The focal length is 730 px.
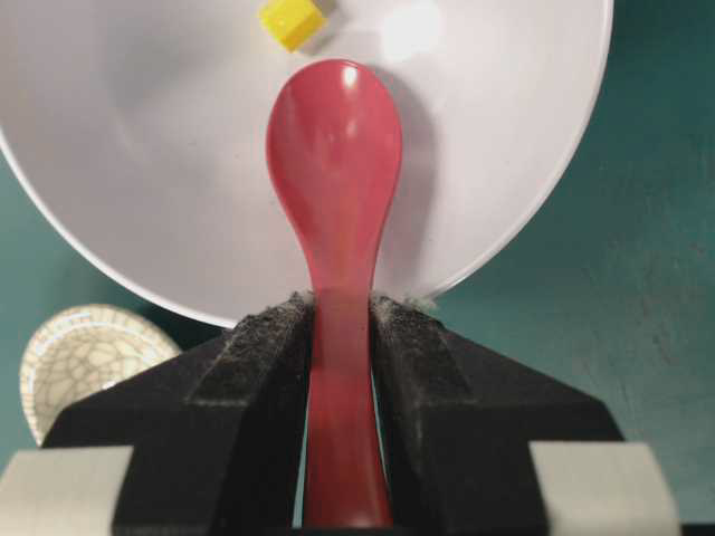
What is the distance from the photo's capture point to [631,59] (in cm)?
21.2

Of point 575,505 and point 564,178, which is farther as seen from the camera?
point 564,178

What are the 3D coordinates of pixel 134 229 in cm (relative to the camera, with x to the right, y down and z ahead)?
(-5.5, -1.2, 18.4)

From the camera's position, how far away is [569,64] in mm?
161

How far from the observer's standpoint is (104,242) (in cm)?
17.7

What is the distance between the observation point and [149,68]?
201mm

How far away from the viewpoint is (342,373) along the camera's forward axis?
155 mm

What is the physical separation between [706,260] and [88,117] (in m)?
0.187

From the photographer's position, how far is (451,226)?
0.174m

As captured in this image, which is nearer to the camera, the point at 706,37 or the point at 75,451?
the point at 75,451

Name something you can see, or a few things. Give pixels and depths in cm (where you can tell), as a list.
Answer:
- spoon (335, 146)
- block (294, 19): 19.3 cm

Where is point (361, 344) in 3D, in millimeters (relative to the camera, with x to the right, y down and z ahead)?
(2, 14, 158)

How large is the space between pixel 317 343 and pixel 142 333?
0.085 metres

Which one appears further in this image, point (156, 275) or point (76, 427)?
point (156, 275)

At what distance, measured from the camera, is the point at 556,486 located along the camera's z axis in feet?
0.243

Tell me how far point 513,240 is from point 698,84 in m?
0.070

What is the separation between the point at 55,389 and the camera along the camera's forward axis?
0.239 meters

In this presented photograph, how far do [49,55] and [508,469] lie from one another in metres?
0.159
